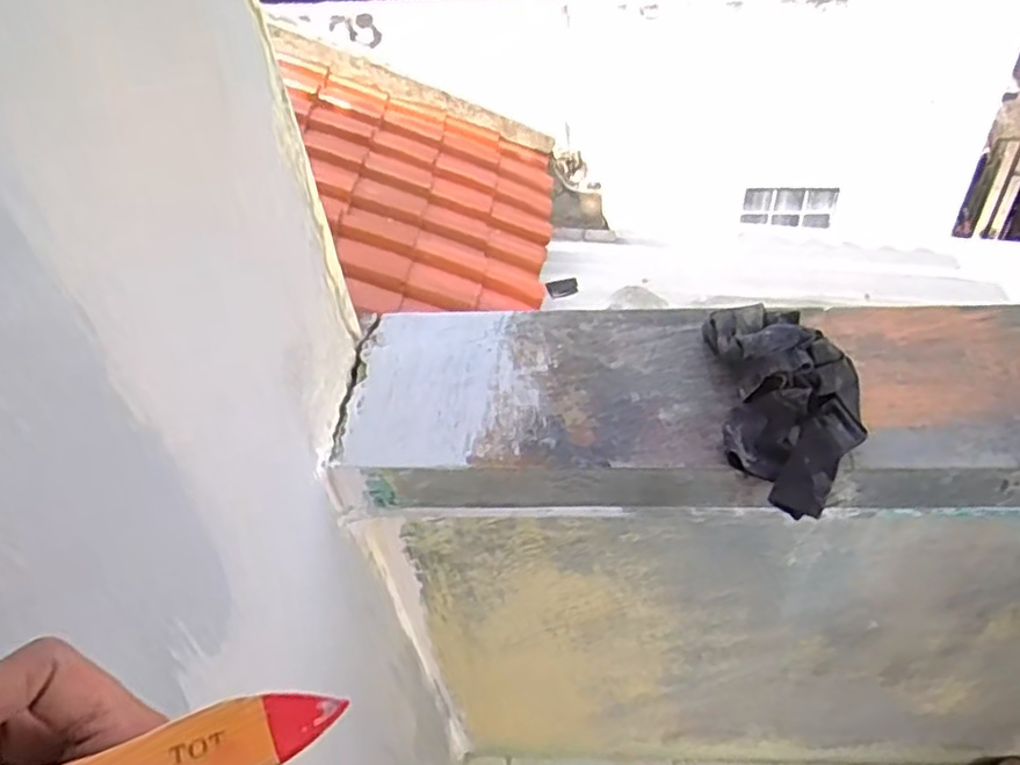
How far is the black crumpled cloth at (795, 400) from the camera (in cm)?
71.2
